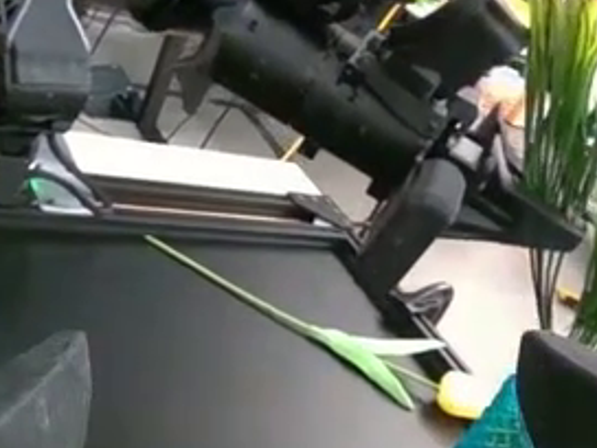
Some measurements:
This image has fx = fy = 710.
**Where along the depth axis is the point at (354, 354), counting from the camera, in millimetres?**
about 610 mm

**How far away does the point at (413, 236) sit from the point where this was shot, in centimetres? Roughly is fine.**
about 29 cm

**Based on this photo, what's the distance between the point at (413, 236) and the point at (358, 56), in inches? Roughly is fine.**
about 4 in

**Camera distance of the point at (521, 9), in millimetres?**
about 327 mm

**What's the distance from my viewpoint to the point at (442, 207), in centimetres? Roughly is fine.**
about 28 cm

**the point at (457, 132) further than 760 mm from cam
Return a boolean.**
false

